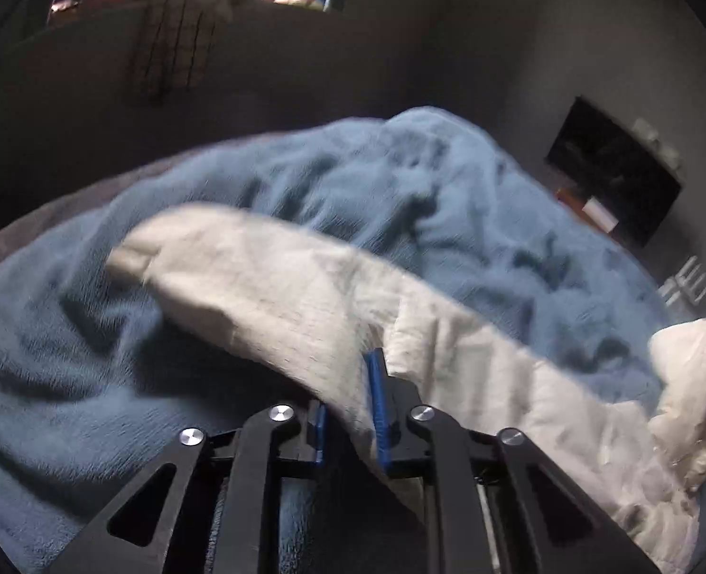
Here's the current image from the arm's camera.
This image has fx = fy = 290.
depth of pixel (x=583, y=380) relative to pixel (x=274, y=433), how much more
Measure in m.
0.192 meters

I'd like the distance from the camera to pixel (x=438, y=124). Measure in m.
0.595 meters

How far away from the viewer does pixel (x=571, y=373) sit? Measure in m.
0.267 meters

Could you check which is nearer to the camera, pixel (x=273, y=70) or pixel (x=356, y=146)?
Pixel (x=356, y=146)

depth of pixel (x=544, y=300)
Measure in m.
0.317 meters

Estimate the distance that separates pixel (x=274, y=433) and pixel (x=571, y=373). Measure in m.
0.351 meters

